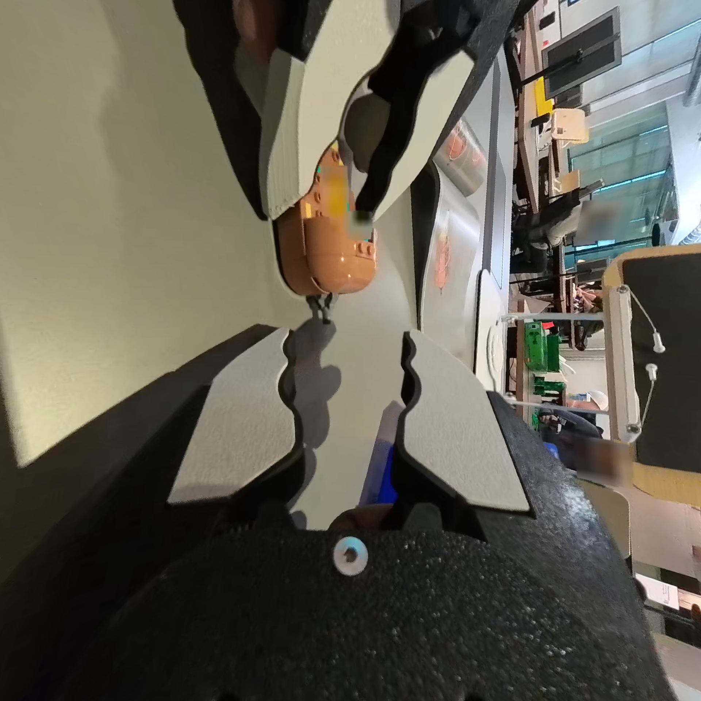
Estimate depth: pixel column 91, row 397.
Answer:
~3.5 in.
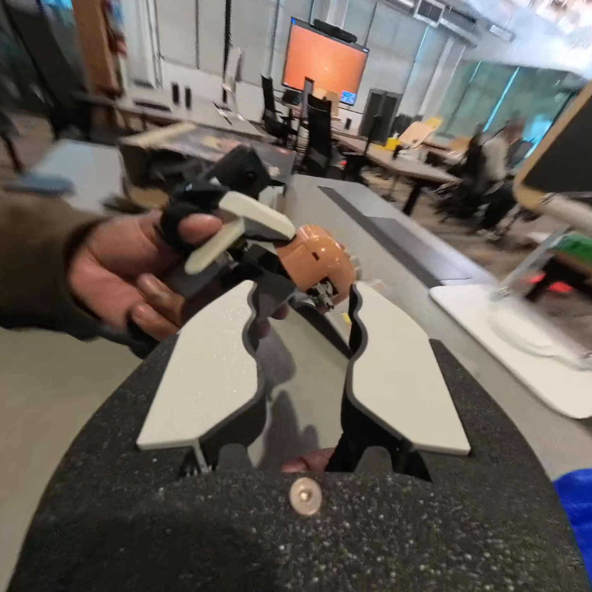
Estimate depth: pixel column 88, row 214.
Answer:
~8.8 in.
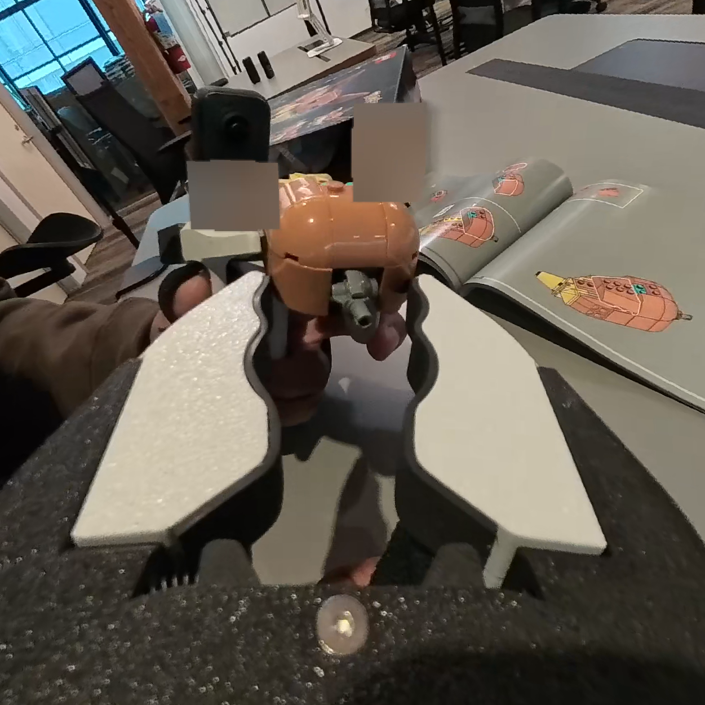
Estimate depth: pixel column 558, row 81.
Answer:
~20.1 in.
